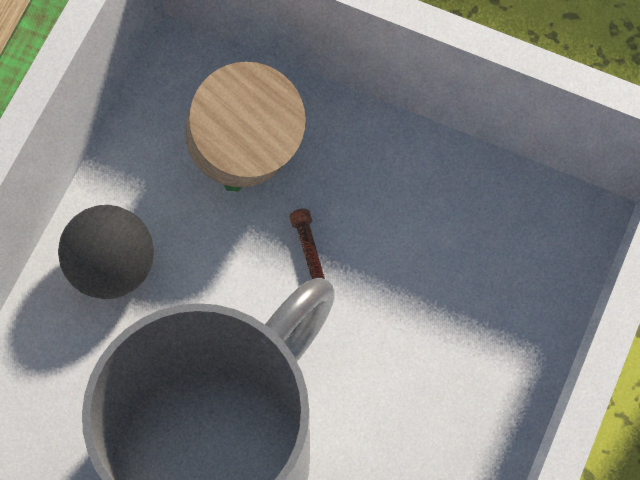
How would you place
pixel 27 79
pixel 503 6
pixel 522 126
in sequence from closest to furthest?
pixel 27 79
pixel 522 126
pixel 503 6

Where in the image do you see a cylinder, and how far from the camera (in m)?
(244, 124), 0.599 m

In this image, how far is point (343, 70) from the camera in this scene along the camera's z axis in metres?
0.649

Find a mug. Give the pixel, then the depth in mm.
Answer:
(206,393), 606 mm

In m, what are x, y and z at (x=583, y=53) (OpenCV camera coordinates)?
(0.122, -0.086, 0.671)

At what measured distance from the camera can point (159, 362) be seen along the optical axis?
0.584m

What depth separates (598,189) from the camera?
643mm

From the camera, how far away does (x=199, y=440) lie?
59.9cm

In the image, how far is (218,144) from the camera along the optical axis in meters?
0.597

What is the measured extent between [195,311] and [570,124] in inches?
7.09

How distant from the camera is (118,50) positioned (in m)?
0.634

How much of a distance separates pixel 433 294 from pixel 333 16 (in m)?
0.126

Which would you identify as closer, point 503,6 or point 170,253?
point 170,253

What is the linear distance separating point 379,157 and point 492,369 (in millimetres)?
108

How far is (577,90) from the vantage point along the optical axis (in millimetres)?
580

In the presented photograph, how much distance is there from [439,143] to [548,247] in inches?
2.67

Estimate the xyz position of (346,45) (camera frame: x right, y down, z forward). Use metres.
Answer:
(0.011, -0.084, 0.626)

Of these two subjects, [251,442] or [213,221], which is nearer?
[251,442]

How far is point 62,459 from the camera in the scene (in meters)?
0.600
